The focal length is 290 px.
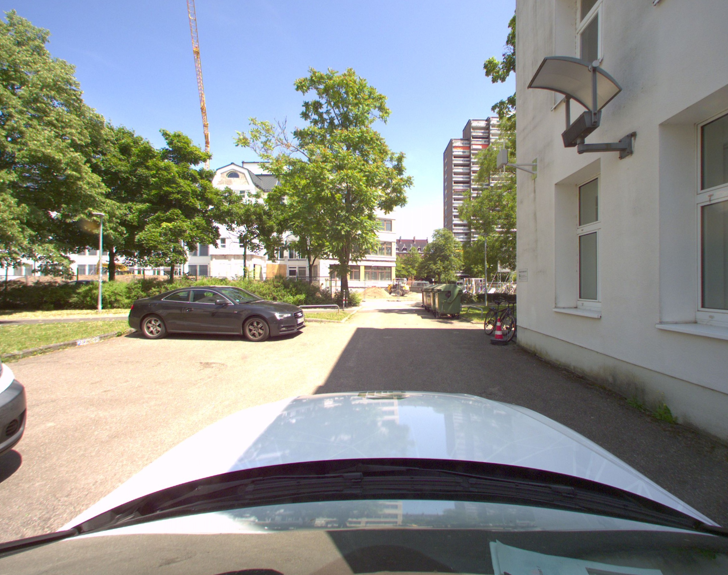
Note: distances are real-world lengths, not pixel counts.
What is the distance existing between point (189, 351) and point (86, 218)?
1289 centimetres

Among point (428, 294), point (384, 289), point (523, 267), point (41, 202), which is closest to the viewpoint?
point (523, 267)

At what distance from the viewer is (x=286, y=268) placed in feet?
167

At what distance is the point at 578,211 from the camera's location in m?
5.13

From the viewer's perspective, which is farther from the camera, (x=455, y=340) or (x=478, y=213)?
(x=478, y=213)

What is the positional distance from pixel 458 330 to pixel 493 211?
11.8 meters

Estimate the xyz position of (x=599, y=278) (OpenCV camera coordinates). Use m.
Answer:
(3.38, -0.12, 4.04)

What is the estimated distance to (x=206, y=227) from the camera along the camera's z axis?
1711cm

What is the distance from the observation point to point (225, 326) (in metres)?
7.62

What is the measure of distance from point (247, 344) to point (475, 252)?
1888cm

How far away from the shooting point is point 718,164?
3.24 m

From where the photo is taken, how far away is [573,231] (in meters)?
5.18

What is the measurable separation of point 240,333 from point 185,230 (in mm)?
11718

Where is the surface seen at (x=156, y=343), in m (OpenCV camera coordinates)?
(-4.98, 1.32, 7.37)

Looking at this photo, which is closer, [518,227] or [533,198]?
[533,198]

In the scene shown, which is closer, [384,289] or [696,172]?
[696,172]

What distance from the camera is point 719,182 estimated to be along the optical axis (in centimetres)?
324

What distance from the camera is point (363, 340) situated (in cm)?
766

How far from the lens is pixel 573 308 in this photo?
5130 millimetres

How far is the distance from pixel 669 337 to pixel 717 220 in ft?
5.12

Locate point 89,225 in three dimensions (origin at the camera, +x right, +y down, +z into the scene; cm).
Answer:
(-1456, -325, 1631)

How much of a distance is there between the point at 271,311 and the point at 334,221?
465 inches

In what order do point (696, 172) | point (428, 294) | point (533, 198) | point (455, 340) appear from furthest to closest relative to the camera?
1. point (428, 294)
2. point (455, 340)
3. point (533, 198)
4. point (696, 172)
